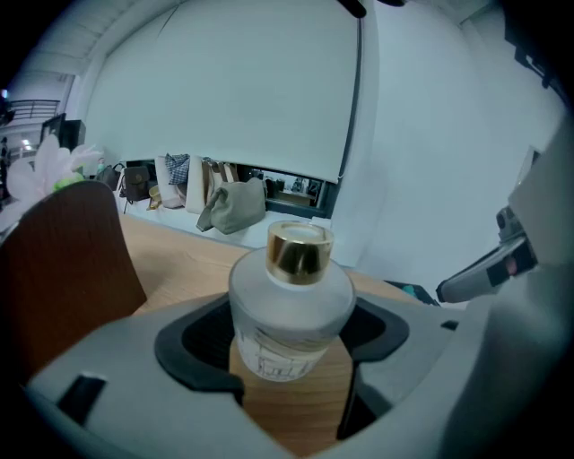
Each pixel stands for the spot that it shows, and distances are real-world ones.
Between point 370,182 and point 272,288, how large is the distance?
0.52 meters

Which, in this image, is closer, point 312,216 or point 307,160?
point 307,160

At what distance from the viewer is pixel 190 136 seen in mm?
571

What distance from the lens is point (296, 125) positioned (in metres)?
0.55

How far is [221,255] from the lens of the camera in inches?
8.47

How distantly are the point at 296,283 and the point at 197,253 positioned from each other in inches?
7.75

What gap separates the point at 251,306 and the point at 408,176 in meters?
0.66

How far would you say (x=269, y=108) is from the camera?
1.731ft

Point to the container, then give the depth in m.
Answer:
(291, 309), 0.073 m

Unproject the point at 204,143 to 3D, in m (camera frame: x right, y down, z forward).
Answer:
(-0.436, -0.448, 0.586)

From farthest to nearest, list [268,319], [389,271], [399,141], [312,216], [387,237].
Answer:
[312,216], [389,271], [387,237], [399,141], [268,319]

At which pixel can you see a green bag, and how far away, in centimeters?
(231, 203), 41.3 centimeters

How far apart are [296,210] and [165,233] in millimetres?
667

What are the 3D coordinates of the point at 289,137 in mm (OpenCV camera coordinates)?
(10, -431, 574)

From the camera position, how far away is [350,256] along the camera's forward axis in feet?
1.77

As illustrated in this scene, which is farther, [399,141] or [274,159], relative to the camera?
[274,159]

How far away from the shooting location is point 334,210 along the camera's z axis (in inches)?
27.96

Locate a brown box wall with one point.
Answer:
(64, 270)

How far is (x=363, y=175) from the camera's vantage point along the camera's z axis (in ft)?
1.45

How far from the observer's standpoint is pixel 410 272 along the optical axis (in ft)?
1.84
